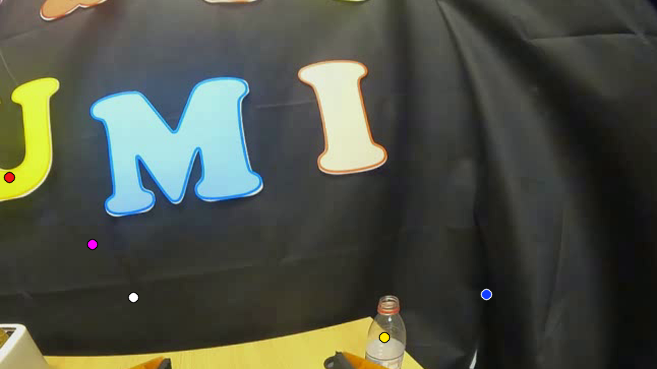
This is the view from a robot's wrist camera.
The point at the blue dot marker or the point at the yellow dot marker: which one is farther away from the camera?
The point at the blue dot marker
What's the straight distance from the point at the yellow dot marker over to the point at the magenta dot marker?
About 59.2 cm
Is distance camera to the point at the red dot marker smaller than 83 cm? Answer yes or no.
Yes
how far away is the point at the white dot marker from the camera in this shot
About 56.1 cm
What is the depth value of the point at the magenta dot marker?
About 53.3 cm
